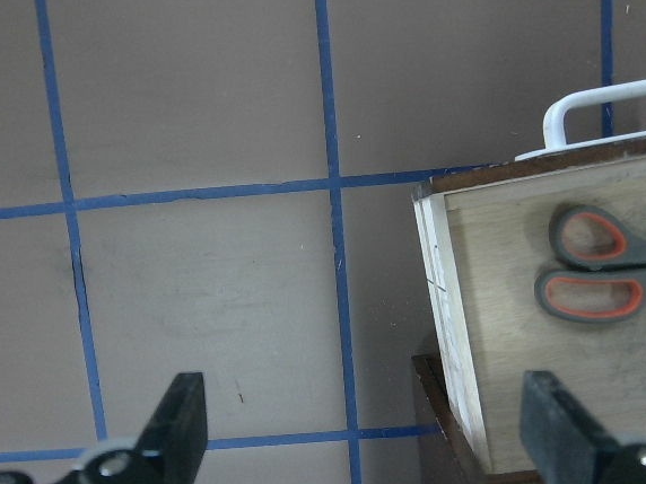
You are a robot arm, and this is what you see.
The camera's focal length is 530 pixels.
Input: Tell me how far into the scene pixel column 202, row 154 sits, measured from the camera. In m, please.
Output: 0.469 m.
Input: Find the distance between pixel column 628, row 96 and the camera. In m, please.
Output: 0.315 m.
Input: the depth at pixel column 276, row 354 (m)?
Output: 0.490 m.
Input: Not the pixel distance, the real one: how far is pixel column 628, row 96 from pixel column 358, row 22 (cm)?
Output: 22.9 cm.
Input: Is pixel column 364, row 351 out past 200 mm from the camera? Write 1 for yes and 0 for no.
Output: 1
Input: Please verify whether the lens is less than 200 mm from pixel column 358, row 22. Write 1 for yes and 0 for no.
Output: 0
